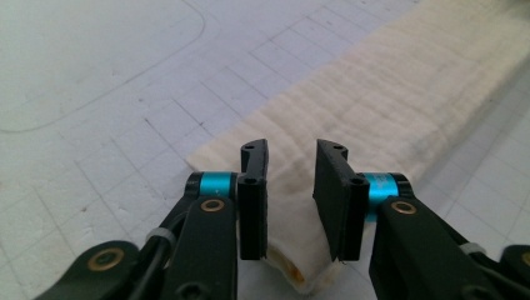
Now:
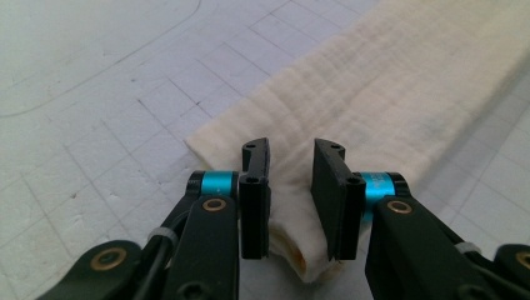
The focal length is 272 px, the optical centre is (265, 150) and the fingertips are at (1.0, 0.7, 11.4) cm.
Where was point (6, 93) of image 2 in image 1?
[20, 109]
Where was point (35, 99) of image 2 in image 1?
[48, 115]
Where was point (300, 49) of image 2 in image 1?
[296, 74]
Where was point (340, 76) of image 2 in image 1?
[330, 97]
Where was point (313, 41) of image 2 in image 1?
[308, 68]
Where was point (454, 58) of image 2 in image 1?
[442, 73]
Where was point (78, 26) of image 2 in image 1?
[88, 47]
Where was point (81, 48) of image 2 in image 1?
[92, 67]
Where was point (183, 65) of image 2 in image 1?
[187, 87]
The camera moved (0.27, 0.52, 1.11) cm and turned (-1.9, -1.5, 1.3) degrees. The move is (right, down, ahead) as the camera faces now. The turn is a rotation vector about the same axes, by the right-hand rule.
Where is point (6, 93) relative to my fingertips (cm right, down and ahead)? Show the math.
Match in image 1: (20, 109)
Lens distortion: small
With the camera's turn undone = (20, 109) rotated by (1.9, 1.5, -1.3) degrees = (30, 106)
Shift in x = 30 - 6 = 24 px
Pixels from centre = 30 - 265 = -235 px
Depth = (focal length × move right - pixels from centre × move ahead) / shift = (272 × 0.27 - (-235) × 1.11) / 24 = (73.44 - (-260.85)) / 24 = 334.29 / 24 = 13.9 cm
Right of the camera = (x - centre x) × depth / focal length = (6 - 265) × 13.9 / 272 = -13.2 cm
Down from the camera = (y - centre y) × depth / focal length = (93 - 150) × 13.9 / 272 = -2.9 cm
From the fingertips = (right, down, depth) - fingertips = (-13.2, -2.9, 13.9) - (1.0, 0.7, 11.4) = (-14.2, -3.6, 2.5) cm
If I closed now, would that point be between the fingertips? no
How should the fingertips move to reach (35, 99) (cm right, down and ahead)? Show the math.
Match in image 1: (48, 115)
Lens distortion: small
With the camera's turn undone = (48, 115) rotated by (1.9, 1.5, -1.3) degrees = (58, 111)
Shift in x = 58 - 35 = 23 px
Pixels from centre = 58 - 265 = -207 px
Depth = (focal length × move right - pixels from centre × move ahead) / shift = (272 × 0.27 - (-207) × 1.11) / 23 = (73.44 - (-229.77)) / 23 = 303.21 / 23 = 13.2 cm
Right of the camera = (x - centre x) × depth / focal length = (35 - 265) × 13.2 / 272 = -11.2 cm
Down from the camera = (y - centre y) × depth / focal length = (99 - 150) × 13.2 / 272 = -2.5 cm
From the fingertips = (right, down, depth) - fingertips = (-11.2, -2.5, 13.2) - (1.0, 0.7, 11.4) = (-12.2, -3.2, 1.8) cm
If I closed now, would that point be between the fingertips? no
